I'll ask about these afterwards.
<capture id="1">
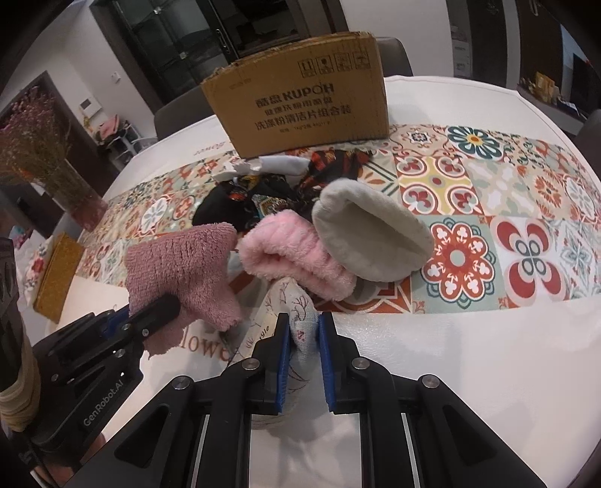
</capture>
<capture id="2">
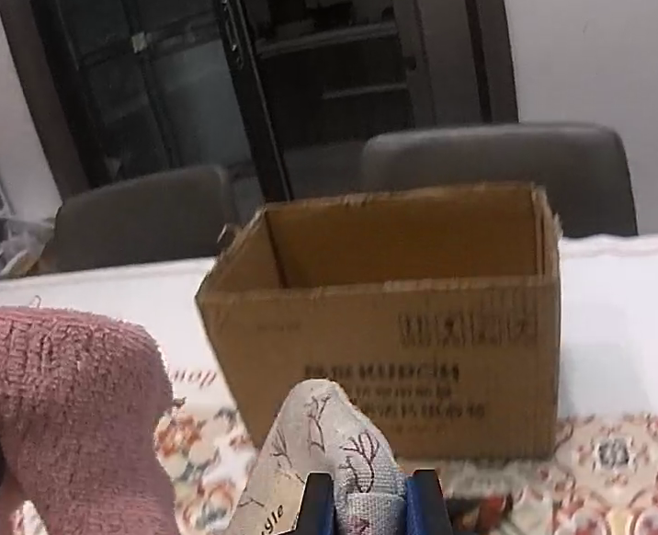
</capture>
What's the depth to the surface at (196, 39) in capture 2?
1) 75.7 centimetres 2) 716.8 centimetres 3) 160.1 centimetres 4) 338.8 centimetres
3

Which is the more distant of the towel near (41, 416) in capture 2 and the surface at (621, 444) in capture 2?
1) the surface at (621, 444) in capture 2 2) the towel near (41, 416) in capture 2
1

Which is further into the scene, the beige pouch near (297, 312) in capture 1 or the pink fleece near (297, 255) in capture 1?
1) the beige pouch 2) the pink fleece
2

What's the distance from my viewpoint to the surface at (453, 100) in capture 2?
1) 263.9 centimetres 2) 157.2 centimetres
2

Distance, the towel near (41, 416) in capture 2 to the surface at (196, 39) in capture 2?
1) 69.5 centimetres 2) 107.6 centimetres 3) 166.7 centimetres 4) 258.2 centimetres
3

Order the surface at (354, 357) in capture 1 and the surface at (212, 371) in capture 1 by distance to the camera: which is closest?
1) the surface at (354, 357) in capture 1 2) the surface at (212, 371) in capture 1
1

